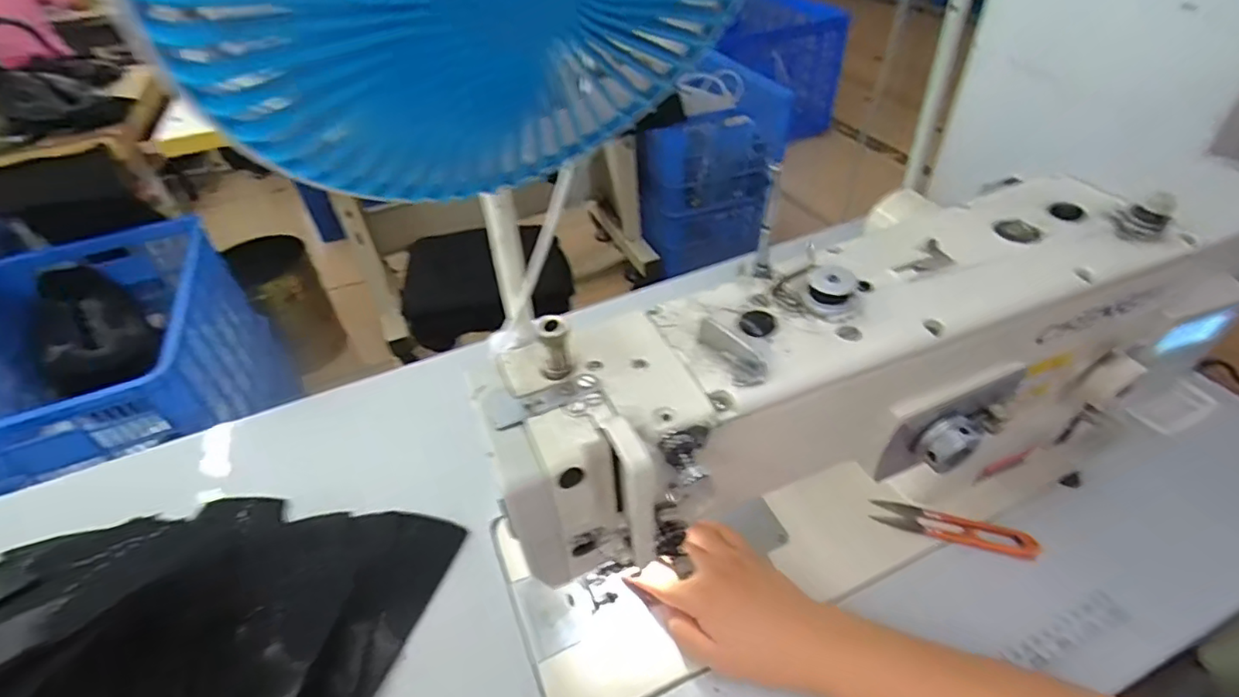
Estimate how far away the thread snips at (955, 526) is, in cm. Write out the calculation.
Edge pixels: (871, 503), (1039, 543)
Real size ≈ 14.0 cm
Size in pixels = sqrt((1039 - 871)^2 + (543 - 503)^2) = 173 px
Focal length ≈ 580 px
Depth = focal length * real size / size in pixels = 580 * 14.0 / 173 = 46.9 cm
